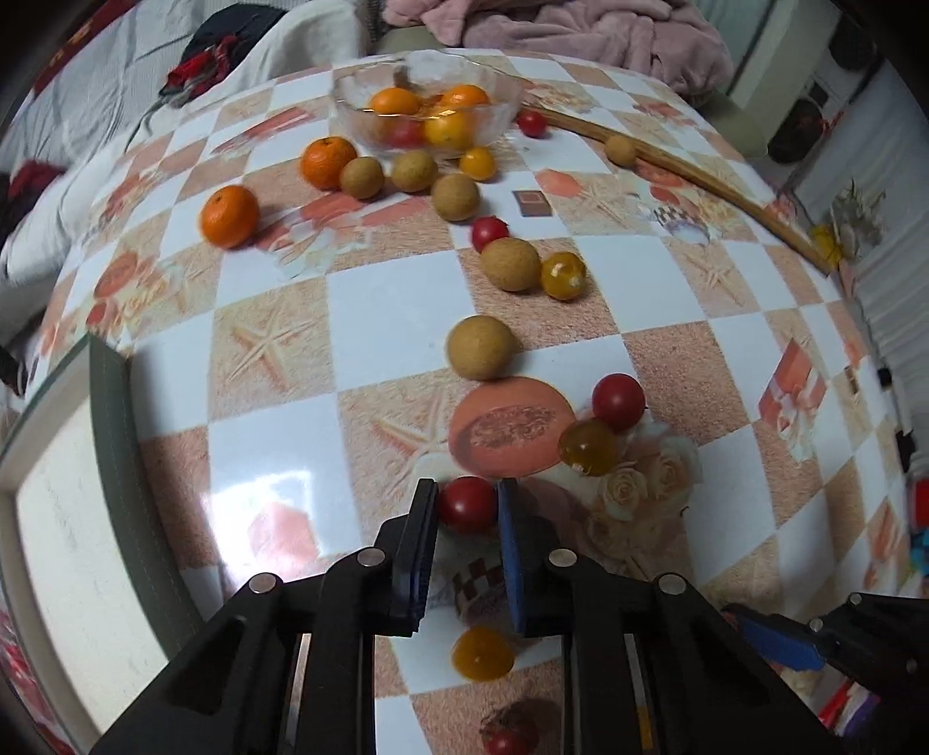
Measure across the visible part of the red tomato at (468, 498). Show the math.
Real size ≈ 1.9 cm
Endpoints: (468, 476), (468, 533)
Apparent size = 533 - 476 = 57 px
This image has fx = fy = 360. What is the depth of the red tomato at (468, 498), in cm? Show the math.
Distance = focal length × real size / apparent size = 360 × 1.9 / 57 = 12.0 cm
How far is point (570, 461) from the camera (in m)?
0.124
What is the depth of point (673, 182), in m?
0.215
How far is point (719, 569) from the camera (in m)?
0.123
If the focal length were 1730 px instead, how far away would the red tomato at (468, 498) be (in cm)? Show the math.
Distance = focal length × real size / apparent size = 1730 × 1.9 / 57 = 57.7 cm
